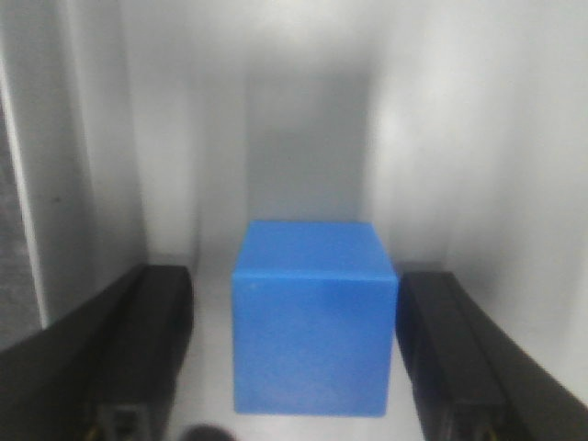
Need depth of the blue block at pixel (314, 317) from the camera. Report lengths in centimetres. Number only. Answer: 10
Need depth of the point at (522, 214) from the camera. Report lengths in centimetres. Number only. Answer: 12
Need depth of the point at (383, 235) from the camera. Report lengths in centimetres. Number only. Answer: 13
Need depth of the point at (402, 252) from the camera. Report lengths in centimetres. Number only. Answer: 13
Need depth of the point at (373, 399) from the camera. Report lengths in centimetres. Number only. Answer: 10
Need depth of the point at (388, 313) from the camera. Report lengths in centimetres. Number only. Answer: 10
